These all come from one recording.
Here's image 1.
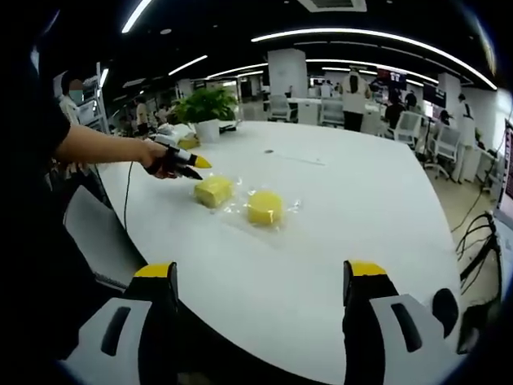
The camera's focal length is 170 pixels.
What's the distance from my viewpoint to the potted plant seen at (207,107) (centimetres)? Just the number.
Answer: 81.4
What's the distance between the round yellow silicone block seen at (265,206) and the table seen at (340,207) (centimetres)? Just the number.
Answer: 17.9
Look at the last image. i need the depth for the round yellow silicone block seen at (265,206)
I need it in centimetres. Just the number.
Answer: 34.9
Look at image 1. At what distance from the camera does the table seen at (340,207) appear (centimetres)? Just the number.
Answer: 37.3
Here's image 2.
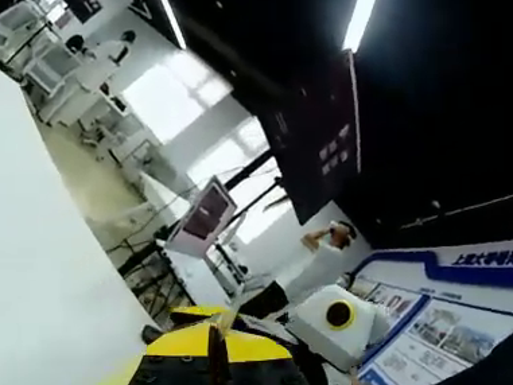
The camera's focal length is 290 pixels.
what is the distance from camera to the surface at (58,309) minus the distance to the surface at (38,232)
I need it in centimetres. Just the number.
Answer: -8.1
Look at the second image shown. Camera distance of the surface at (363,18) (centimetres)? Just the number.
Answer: 153.6
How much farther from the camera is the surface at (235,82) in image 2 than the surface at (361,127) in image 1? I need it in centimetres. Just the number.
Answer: 285.6
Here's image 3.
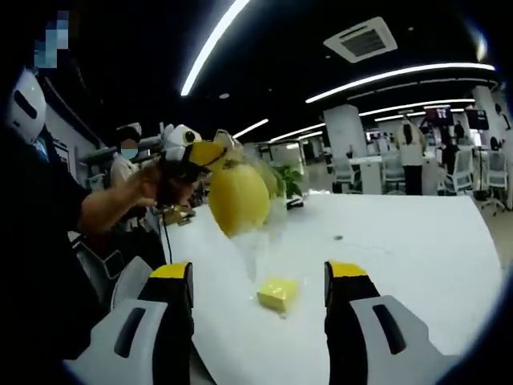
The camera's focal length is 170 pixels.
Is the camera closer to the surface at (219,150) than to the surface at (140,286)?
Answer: Yes.
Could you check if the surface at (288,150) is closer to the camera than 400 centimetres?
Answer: No.
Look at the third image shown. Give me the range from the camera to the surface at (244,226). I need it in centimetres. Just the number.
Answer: 15.1
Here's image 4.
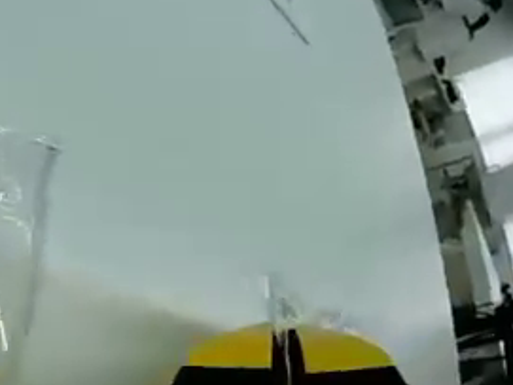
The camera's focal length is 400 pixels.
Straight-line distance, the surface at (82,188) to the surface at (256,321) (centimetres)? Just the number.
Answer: 9.5
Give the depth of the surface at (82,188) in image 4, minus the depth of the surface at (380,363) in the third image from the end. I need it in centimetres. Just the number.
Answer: -165.4
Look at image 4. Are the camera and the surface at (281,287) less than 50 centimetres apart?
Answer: Yes.
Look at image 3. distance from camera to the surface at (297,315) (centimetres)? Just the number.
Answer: 29.8
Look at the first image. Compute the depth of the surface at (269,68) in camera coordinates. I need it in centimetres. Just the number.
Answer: 467.5
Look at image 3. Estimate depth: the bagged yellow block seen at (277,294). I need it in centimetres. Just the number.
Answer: 34.0
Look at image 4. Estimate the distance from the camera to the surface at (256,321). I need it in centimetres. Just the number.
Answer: 17.0
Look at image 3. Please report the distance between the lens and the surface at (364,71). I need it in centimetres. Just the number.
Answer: 246.6
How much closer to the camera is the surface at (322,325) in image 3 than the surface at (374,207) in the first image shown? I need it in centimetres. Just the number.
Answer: 10.3
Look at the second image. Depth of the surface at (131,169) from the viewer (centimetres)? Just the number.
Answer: 464.2
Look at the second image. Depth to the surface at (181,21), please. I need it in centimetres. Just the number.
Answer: 455.2
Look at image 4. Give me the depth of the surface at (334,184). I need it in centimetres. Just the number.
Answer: 29.0
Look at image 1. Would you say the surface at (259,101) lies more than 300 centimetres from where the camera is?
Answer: Yes.
